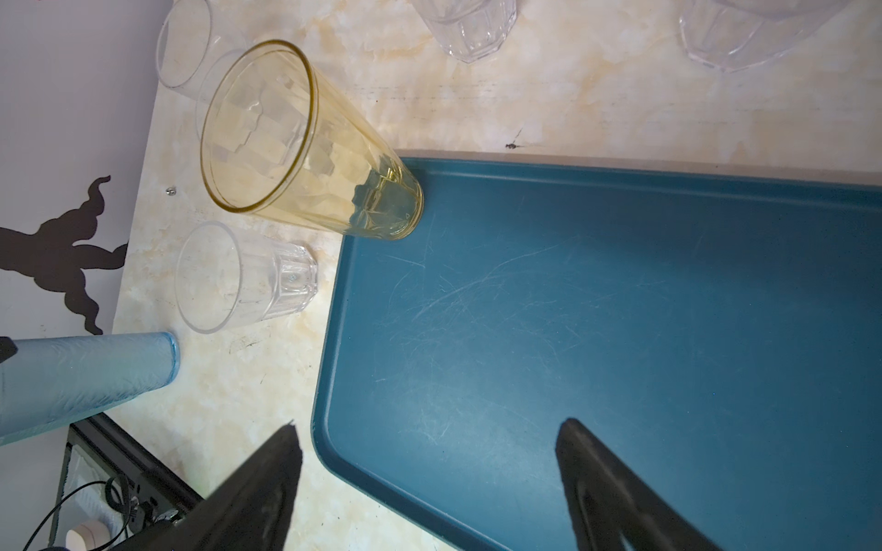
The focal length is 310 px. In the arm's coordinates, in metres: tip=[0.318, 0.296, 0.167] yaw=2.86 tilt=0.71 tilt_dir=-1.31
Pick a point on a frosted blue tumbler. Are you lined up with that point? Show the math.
Frosted blue tumbler: pixel (65, 379)
Spot straight below the gripper: (513, 365)
Offset right in the image ≈ -0.407 m
Offset up in the image ≈ -0.029 m
Image right, in the arm's axes = (cos(yaw), sin(yaw)) = (cos(2.86), sin(2.86)) = (-0.961, 0.278)
Image up, in the arm's axes = (-sin(yaw), cos(yaw)) = (-0.278, -0.961)
Move = offset right · image right + offset up · image up = -0.407 · (-0.961, 0.278) + (-0.029) · (-0.278, -0.961) = (0.399, -0.085) m
Goal = tip + move = (0.318, 0.296) + (0.399, -0.085) = (0.717, 0.211) m
Distance to move = √(0.399² + (-0.085)²) = 0.408 m
Lined up (within 0.02 m)? 0.408 ≥ 0.02, so no
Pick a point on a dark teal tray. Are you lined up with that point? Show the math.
Dark teal tray: pixel (666, 308)
Spot straight below the gripper: (513, 365)
Offset right in the image ≈ 0.098 m
Offset up in the image ≈ 0.040 m
Image right, in the arm's axes = (cos(yaw), sin(yaw)) = (cos(2.86), sin(2.86)) = (-0.961, 0.278)
Image up, in the arm's axes = (-sin(yaw), cos(yaw)) = (-0.278, -0.961)
Move = offset right · image right + offset up · image up = 0.098 · (-0.961, 0.278) + 0.040 · (-0.278, -0.961) = (-0.105, -0.011) m
Goal = tip + move = (0.318, 0.296) + (-0.105, -0.011) = (0.213, 0.285) m
Distance to move = √((-0.105)² + (-0.011)²) = 0.106 m
Lined up (within 0.02 m)? 0.106 ≥ 0.02, so no
